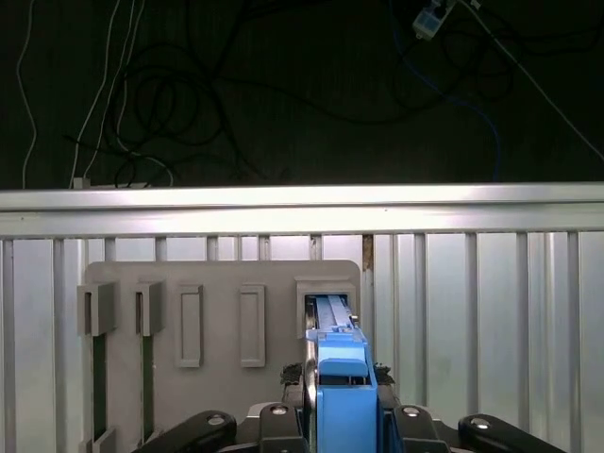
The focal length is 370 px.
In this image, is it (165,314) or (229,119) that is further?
(229,119)

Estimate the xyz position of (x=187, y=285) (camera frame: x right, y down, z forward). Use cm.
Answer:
(-8.5, 4.0, 27.5)

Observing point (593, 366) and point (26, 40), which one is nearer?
point (593, 366)

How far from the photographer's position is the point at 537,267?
288 millimetres

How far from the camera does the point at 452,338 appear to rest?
28.8 cm

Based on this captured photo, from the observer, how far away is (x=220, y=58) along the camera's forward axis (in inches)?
44.15

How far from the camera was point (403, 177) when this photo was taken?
1131mm

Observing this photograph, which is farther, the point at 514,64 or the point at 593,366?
the point at 514,64

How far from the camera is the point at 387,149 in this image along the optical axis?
112.8 centimetres

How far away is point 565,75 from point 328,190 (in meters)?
1.238

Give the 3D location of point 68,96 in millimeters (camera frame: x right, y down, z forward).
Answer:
(-720, -414, 1138)

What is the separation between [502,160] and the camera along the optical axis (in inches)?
44.63

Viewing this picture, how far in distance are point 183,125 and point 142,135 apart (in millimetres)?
132

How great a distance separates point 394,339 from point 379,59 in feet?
3.411

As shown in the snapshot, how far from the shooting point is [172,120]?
3.699ft

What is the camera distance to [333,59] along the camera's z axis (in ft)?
3.671

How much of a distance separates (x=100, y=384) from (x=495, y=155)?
118.7 cm
